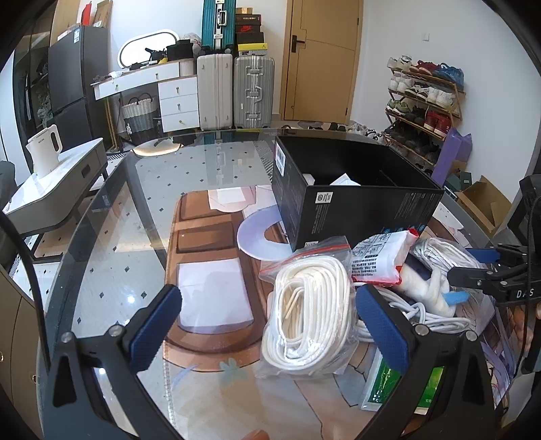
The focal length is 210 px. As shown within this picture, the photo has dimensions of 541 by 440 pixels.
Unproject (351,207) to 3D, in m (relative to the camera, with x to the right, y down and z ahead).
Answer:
(0.068, -0.014, 0.162)

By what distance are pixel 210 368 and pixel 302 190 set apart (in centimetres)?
14.4

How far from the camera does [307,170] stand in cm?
26.0

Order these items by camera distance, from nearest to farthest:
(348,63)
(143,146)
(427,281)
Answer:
(427,281) < (143,146) < (348,63)

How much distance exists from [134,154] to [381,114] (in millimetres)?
2300

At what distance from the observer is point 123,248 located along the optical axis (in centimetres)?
19.1

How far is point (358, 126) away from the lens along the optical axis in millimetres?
2014

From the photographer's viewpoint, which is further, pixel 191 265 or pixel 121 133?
pixel 121 133

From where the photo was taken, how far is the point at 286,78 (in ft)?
6.142

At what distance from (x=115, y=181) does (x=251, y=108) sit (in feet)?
5.251

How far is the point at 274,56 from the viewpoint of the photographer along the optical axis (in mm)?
1666

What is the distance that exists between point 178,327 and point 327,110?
105.90 inches

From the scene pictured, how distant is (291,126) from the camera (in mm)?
2025

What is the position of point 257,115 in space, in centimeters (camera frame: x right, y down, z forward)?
(-10.8, -96.3, 165.2)

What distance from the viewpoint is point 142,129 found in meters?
1.521

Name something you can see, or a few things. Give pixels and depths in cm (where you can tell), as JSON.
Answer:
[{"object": "green packet", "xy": [384, 383], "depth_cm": 9.6}, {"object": "red-edged white packet", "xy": [379, 257], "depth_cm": 14.5}, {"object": "white plush", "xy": [426, 288], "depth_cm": 13.3}, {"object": "black box", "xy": [355, 203], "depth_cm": 16.0}, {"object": "white kettle", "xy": [46, 154]}]

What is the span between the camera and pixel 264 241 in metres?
0.203

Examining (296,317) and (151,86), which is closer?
(296,317)
